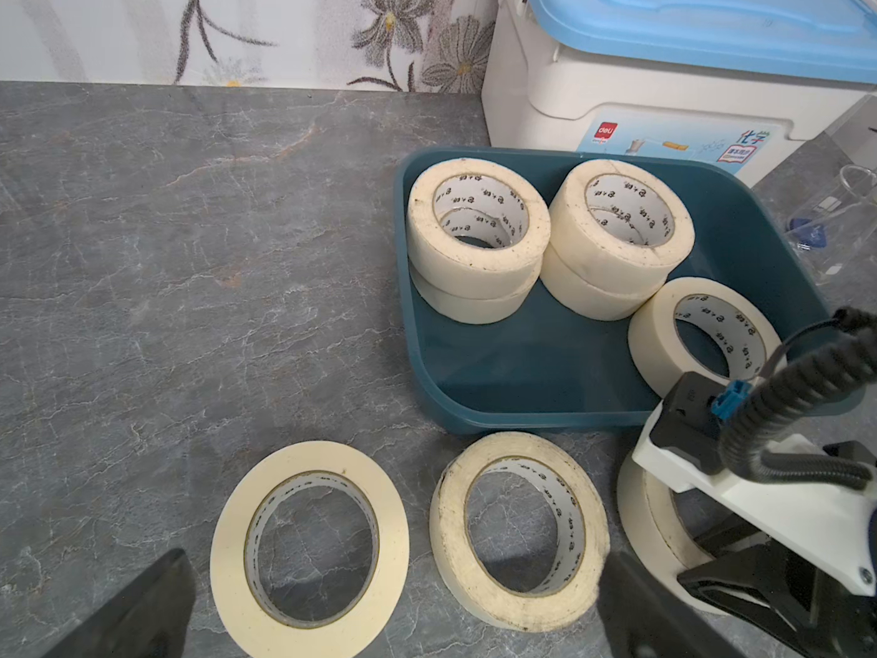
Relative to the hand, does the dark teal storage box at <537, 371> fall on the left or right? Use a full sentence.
In the photo, the dark teal storage box at <537, 371> is found to the right of the gripper.

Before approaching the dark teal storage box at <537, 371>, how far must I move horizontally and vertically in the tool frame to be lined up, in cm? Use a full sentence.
Aligning the claw with the dark teal storage box at <537, 371> in the end effector's frame takes 12.6cm to the right and 9.9cm down.

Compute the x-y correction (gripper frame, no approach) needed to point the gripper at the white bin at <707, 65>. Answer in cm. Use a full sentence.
To center the white bin at <707, 65> on the tool axis, the gripper moves 24.4cm to the right and 11.9cm up.

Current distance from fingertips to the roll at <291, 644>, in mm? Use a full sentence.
The straight-line distance between the gripper tips and the roll at <291, 644> is 175mm.

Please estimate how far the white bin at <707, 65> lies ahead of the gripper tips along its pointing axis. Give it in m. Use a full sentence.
To be level with the white bin at <707, 65>, the gripper must still advance 0.313m.

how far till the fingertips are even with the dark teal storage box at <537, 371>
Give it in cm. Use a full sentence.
For the fingertips to be even with the dark teal storage box at <537, 371>, the arm must advance 24.5cm.

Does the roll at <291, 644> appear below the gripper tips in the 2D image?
Yes.

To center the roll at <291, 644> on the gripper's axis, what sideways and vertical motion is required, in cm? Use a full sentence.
The sideways and vertical offset from the gripper's axis to the roll at <291, 644> is 5.4cm to the left and 15.2cm down.

